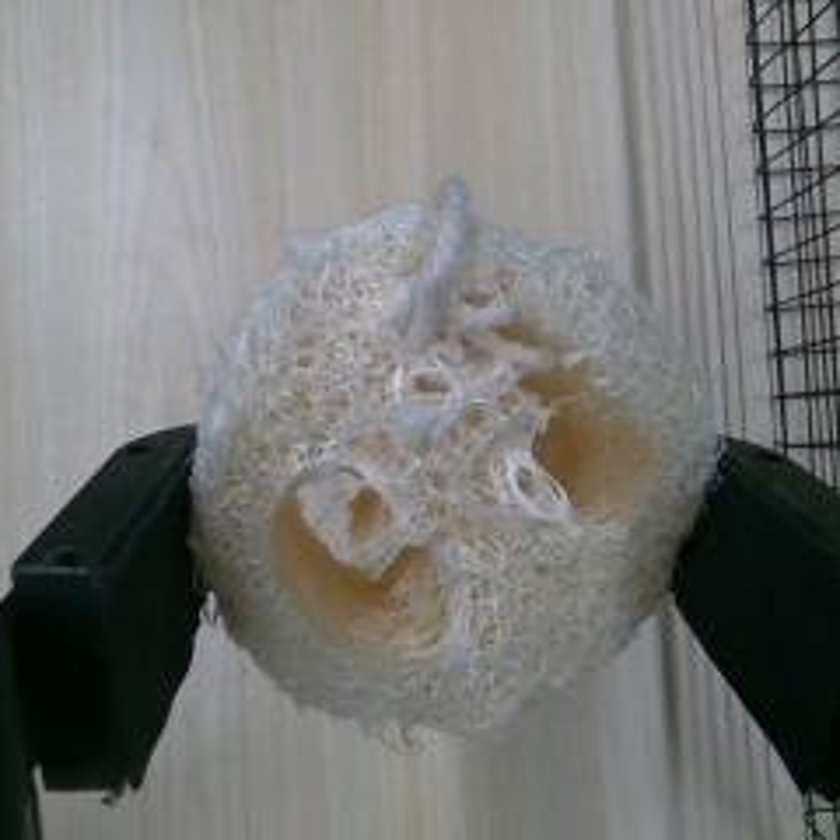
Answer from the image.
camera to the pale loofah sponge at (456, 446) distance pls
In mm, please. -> Approx. 73 millimetres.
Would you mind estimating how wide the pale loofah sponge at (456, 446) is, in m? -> Approx. 0.053 metres.
